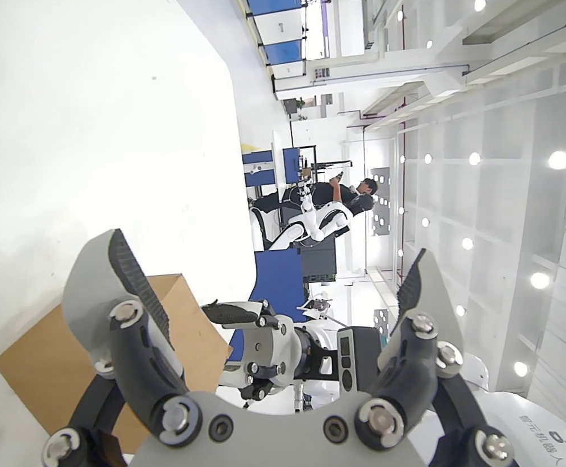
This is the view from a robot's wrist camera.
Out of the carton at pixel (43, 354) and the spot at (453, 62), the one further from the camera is the spot at (453, 62).
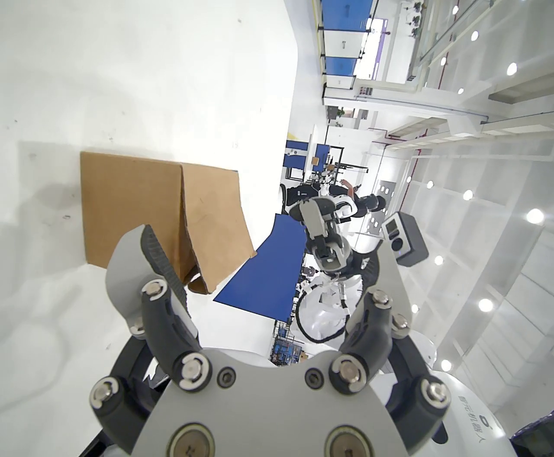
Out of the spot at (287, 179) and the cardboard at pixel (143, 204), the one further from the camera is the spot at (287, 179).
